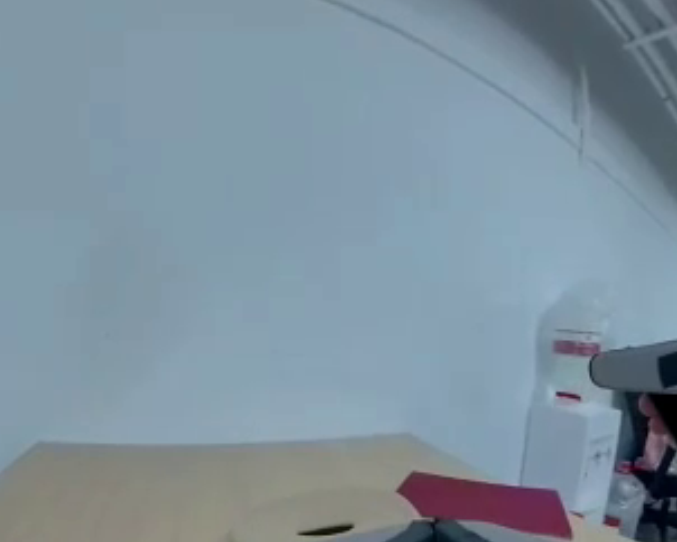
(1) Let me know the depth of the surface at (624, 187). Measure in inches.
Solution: The camera is 67.4 in from the surface at (624, 187).
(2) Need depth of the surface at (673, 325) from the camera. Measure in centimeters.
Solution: 191.0 cm from the camera.
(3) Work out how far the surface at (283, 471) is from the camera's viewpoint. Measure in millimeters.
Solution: Looks like 646 mm.
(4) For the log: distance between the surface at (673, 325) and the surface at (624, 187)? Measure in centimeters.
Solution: I'd say 135.1 cm.
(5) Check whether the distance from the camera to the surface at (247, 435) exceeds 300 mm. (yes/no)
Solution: yes
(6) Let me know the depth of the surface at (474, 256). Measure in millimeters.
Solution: It's roughly 1167 mm from the lens.
